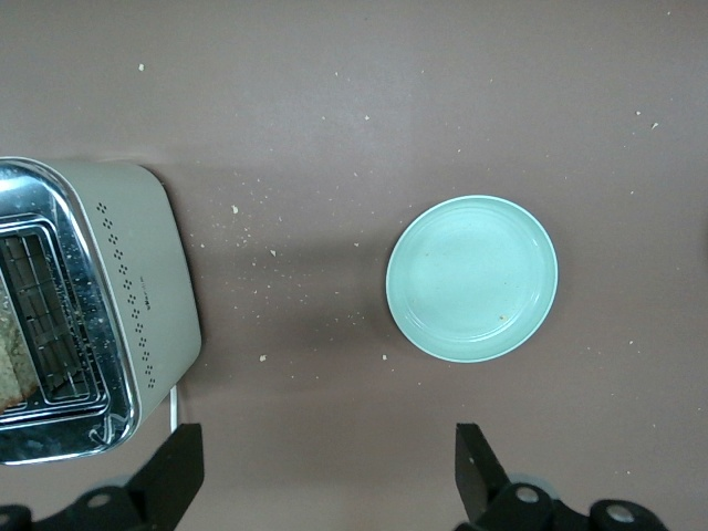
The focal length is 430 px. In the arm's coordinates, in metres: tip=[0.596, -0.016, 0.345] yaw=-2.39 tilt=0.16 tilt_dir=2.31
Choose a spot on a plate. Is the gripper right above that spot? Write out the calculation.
Plate: pixel (472, 271)
Where the gripper would land: (349, 249)
Error right in the picture ~ 0.146 m
Error up in the picture ~ -0.028 m
Picture right, in the arm's axes = (cos(yaw), sin(yaw)) = (cos(-2.39), sin(-2.39)) = (-0.731, -0.683)
Picture up, in the arm's axes = (-sin(yaw), cos(yaw)) = (0.683, -0.731)
Move = error right * picture right + error up * picture up = 0.146 * (-0.731, -0.683) + (-0.028) * (0.683, -0.731) = (-0.126, -0.079) m
New position = tip + move = (0.596, -0.016) + (-0.126, -0.079) = (0.470, -0.095) m
Distance to move = sqrt((-0.126)**2 + (-0.079)**2) = 0.149 m
Lined up (within 0.02 m)? 0.149 >= 0.02, so no
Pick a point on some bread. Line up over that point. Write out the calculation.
Bread: pixel (18, 376)
Where the gripper would land: (349, 249)
Error right in the picture ~ -0.258 m
Error up in the picture ~ -0.058 m
Picture right, in the arm's axes = (cos(yaw), sin(yaw)) = (cos(-2.39), sin(-2.39)) = (-0.731, -0.683)
Picture up, in the arm's axes = (-sin(yaw), cos(yaw)) = (0.683, -0.731)
Move = error right * picture right + error up * picture up = -0.258 * (-0.731, -0.683) + (-0.058) * (0.683, -0.731) = (0.149, 0.219) m
New position = tip + move = (0.596, -0.016) + (0.149, 0.219) = (0.745, 0.203) m
Distance to move = sqrt(0.149**2 + 0.219**2) = 0.265 m
Lined up before the move (within 0.02 m)? 0.265 >= 0.02, so no
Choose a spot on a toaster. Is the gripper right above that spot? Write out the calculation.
Toaster: pixel (100, 304)
Where the gripper would land: (349, 249)
Error right in the picture ~ -0.188 m
Error up in the picture ~ -0.002 m
Picture right, in the arm's axes = (cos(yaw), sin(yaw)) = (cos(-2.39), sin(-2.39)) = (-0.731, -0.683)
Picture up, in the arm's axes = (-sin(yaw), cos(yaw)) = (0.683, -0.731)
Move = error right * picture right + error up * picture up = -0.188 * (-0.731, -0.683) + (-0.002) * (0.683, -0.731) = (0.136, 0.130) m
New position = tip + move = (0.596, -0.016) + (0.136, 0.130) = (0.732, 0.114) m
Distance to move = sqrt(0.136**2 + 0.130**2) = 0.188 m
Lined up (within 0.02 m)? 0.188 >= 0.02, so no
